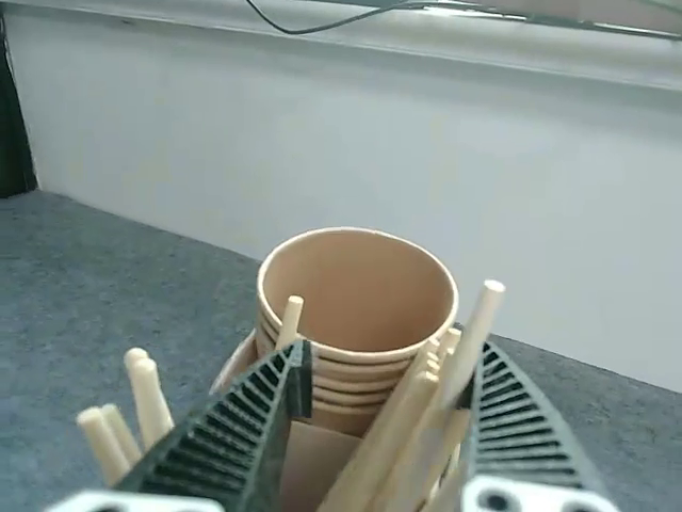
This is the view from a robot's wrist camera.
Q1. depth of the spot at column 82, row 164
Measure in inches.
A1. Roughly 33.0 inches.

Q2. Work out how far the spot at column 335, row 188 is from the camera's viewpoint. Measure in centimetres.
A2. The spot at column 335, row 188 sits about 62.8 centimetres away.

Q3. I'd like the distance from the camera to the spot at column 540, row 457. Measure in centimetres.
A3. Close to 8.5 centimetres.

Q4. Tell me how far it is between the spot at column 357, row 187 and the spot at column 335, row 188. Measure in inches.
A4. About 1.3 inches.

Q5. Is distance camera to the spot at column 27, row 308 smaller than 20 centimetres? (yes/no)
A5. no

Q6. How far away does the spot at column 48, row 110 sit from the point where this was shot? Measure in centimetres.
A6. About 81.3 centimetres from the camera.

